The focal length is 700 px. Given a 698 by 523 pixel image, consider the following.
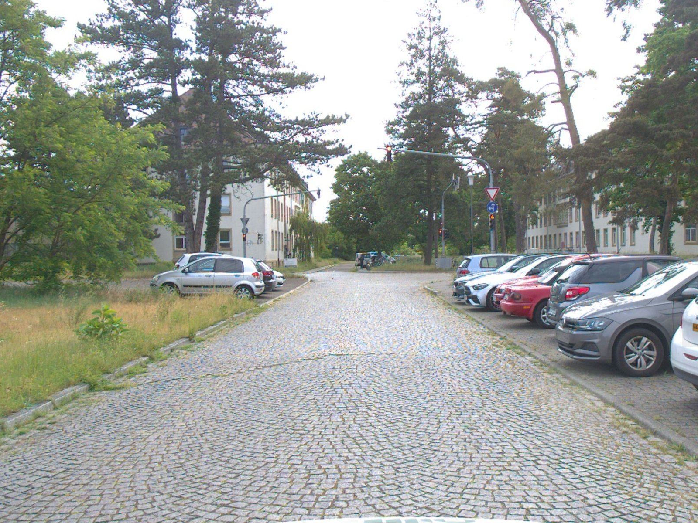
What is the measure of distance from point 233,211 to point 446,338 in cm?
6194

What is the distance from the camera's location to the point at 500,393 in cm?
767

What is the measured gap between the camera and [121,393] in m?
8.55

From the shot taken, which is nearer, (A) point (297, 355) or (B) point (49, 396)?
(B) point (49, 396)

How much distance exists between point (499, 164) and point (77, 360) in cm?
5031

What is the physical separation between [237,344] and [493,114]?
56053mm

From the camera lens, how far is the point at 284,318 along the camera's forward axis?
17439 mm

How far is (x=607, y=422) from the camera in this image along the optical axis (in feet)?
21.5

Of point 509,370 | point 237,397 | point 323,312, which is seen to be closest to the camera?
point 237,397

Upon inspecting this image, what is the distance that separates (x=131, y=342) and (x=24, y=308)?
925 cm

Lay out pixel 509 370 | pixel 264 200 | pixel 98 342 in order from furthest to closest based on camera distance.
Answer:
pixel 264 200
pixel 98 342
pixel 509 370

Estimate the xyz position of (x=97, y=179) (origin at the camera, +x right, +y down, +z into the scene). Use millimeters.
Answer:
(-8246, -2555, 23488)

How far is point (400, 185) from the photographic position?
64989mm

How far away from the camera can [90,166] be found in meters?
22.7

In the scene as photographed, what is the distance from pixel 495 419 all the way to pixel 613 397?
1.86 m

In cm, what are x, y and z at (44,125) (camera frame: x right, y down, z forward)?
(-993, -423, 2347)

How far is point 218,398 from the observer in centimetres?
778

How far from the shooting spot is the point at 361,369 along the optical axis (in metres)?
9.18

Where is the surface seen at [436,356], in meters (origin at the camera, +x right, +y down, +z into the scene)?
(1.32, 1.37, 10.54)

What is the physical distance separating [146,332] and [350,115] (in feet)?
114

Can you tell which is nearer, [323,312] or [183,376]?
[183,376]

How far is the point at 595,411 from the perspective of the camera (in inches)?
277

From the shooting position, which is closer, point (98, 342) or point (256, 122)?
point (98, 342)
